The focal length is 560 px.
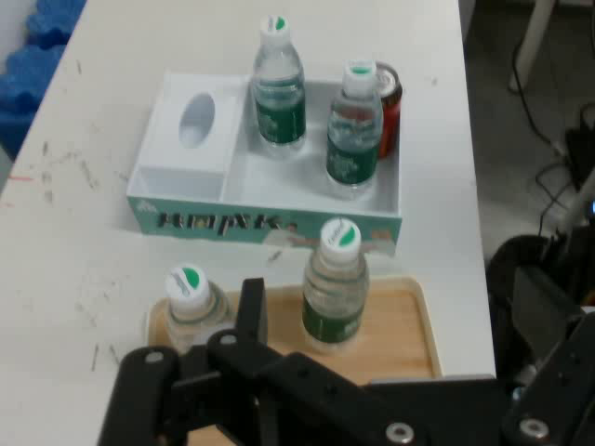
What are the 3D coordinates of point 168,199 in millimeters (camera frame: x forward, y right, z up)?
(605, -139, 25)

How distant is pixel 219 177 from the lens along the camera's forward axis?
0.626 m

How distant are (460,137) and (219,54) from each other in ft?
1.222

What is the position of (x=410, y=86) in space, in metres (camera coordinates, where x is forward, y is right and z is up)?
(0.801, 0.159, 0.193)

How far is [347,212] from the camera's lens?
593 millimetres

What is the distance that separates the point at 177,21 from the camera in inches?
34.75

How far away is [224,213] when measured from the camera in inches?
24.19

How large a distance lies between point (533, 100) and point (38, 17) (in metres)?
1.220

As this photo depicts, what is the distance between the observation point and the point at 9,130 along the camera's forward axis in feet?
3.057

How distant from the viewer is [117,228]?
0.680m

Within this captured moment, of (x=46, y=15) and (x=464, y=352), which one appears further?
(x=46, y=15)

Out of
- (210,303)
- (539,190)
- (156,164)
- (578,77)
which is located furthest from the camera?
(578,77)

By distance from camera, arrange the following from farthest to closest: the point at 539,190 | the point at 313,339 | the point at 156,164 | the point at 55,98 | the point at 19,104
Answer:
the point at 539,190
the point at 19,104
the point at 55,98
the point at 156,164
the point at 313,339

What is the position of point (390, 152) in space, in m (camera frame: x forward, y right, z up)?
(0.709, 0.116, 0.088)

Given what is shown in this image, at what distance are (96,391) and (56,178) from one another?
0.953ft

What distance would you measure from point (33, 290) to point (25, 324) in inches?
1.62

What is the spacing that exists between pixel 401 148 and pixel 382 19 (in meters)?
0.335

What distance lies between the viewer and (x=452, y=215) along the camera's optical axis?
681 mm

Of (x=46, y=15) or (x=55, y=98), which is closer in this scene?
(x=55, y=98)

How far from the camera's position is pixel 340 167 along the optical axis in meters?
0.638

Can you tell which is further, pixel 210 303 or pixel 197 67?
pixel 197 67

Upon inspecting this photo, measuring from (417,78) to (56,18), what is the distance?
0.618m

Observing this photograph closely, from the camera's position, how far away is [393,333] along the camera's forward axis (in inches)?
23.41
